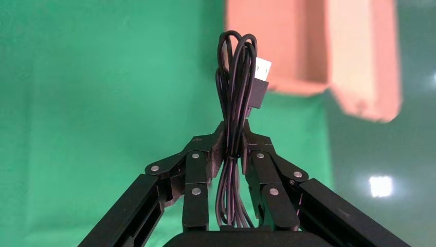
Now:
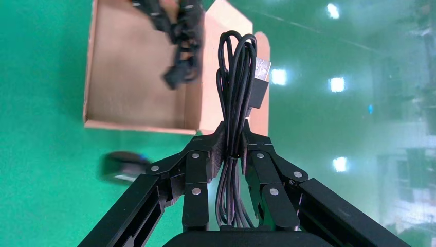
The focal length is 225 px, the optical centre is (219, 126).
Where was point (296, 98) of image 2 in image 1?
[425, 53]
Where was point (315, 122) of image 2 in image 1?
out of view
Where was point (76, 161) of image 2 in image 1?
[210, 112]
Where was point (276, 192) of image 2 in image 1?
on the gripper
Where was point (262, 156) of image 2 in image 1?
on the gripper
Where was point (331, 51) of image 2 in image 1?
out of view
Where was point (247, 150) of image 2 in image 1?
on the gripper
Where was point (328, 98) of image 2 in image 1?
out of view
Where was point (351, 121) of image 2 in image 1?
out of view
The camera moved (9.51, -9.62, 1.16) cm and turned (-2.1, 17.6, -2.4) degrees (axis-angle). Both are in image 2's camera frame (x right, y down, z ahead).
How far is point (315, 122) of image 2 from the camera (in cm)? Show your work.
Match in image 1: out of view, so can't triangulate
Depth ≈ 66.8 cm
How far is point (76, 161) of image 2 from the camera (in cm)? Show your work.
Match in image 1: (210, 112)
Lens distortion: small
Corrected for the turn = (210, 112) rotated by (2.1, -17.6, 2.4) degrees = (138, 101)
Disparity in x = 138 − 76 = 62 px
Pixels from centre = 138 − 219 = -81 px
Depth = (focal length × move right − pixels from centre × move ahead) / disparity = (225 × 9.51 − (-81) × 1.16) / 62 = (2139.75 − (-93.96)) / 62 = 2233.71 / 62 = 36.0 cm
